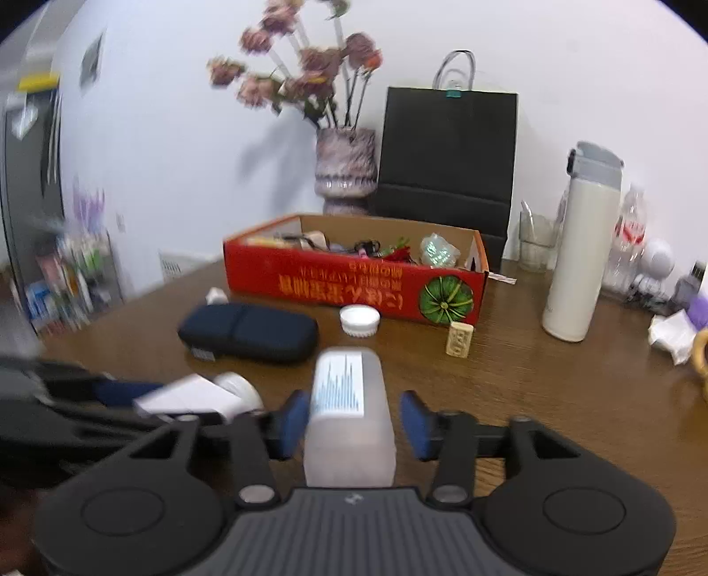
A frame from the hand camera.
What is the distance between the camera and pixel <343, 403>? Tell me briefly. 6.1 inches, roughly.
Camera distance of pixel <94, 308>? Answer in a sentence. It's roughly 53.7 inches from the lens.
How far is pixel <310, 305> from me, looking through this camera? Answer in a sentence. It's roughly 15.6 inches from the lens.
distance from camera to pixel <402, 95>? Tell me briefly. 19.8 inches, roughly.
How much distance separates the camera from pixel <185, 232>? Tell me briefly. Close to 42.0 inches.
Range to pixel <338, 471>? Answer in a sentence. I'd estimate 5.6 inches.
